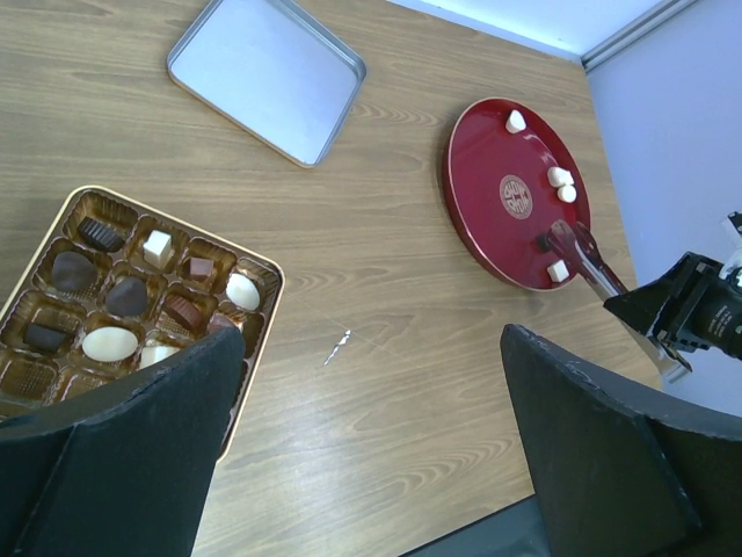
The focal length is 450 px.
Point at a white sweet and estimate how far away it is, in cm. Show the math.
Position in the image: (109, 342)
Endpoints: (110, 326), (110, 361)
Size in the image = 361 - 326 = 35 px
Real size ≈ 2.8 cm
Depth = focal length × real size / size in the image = 450 × 2.8 / 35 = 36.0 cm
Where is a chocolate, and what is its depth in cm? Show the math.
Position in the image: (73, 272)
Endpoints: (74, 252), (74, 291)
Size in the image = 291 - 252 = 39 px
Real size ≈ 3.1 cm
Depth = focal length × real size / size in the image = 450 × 3.1 / 39 = 35.8 cm
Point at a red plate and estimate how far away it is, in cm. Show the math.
Position in the image: (503, 203)
Endpoints: (476, 102), (553, 287)
Size in the image = √((553 - 476)² + (287 - 102)²) = 200 px
Real size ≈ 30.0 cm
Depth = focal length × real size / size in the image = 450 × 30.0 / 200 = 67.5 cm
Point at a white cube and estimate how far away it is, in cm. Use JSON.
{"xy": [558, 272], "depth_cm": 68.5}
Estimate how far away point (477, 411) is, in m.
0.573
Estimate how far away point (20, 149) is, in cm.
37.8
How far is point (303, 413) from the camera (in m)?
0.457
